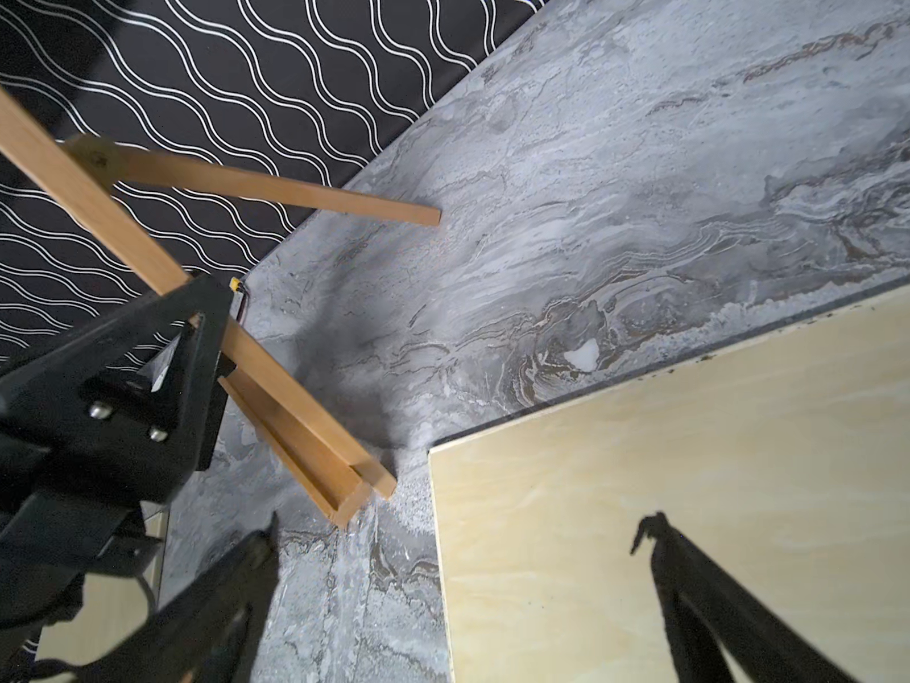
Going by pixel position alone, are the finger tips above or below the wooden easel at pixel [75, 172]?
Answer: below
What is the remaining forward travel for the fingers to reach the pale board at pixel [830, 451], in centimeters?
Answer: 6.6 centimeters
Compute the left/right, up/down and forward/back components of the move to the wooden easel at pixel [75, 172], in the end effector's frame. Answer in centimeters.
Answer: left: 16.7 centimeters, up: 7.3 centimeters and forward: 10.9 centimeters
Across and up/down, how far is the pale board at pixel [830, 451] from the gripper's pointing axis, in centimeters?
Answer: right: 15.7 centimeters and down: 2.8 centimeters
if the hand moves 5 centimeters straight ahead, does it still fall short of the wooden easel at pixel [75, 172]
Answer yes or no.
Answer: yes
